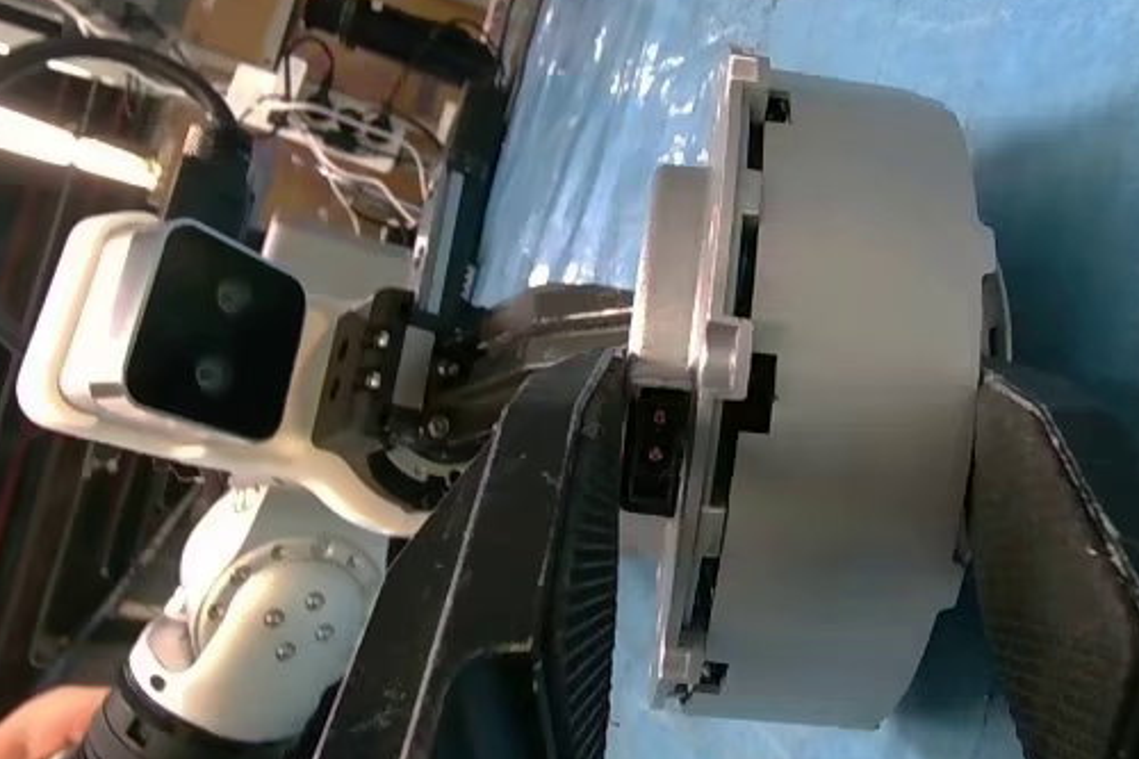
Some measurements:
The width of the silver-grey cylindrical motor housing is 3.8 centimetres.
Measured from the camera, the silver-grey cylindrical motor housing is 9.8 centimetres away.
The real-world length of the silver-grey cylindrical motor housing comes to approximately 8.7 centimetres.
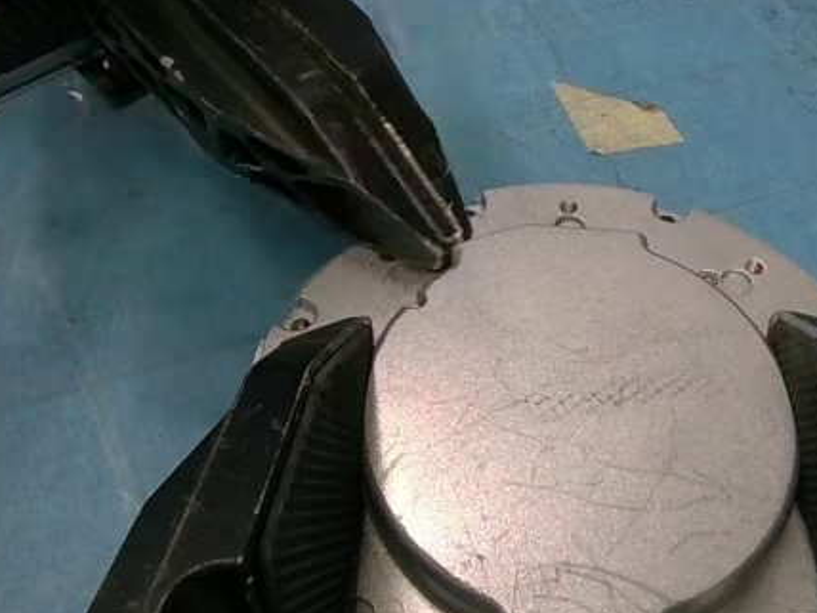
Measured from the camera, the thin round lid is 9.2 centimetres away.
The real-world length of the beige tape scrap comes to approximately 3.0 centimetres.
